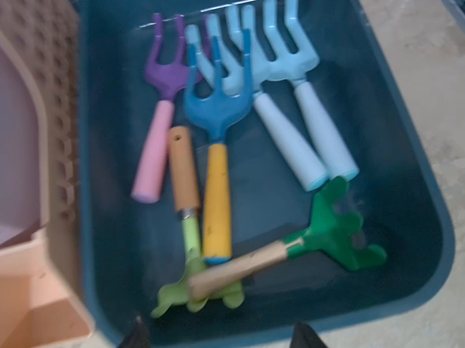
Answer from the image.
<question>Swiping the pink handle @ x=153, y=158 away from the gripper: left or right, from the camera's view?
(1) right
(2) left</question>
<answer>(2)</answer>
<question>Is a small leftward camera yaw a good way to centre the pink handle @ x=153, y=158?
(1) yes
(2) no</question>
<answer>(1)</answer>
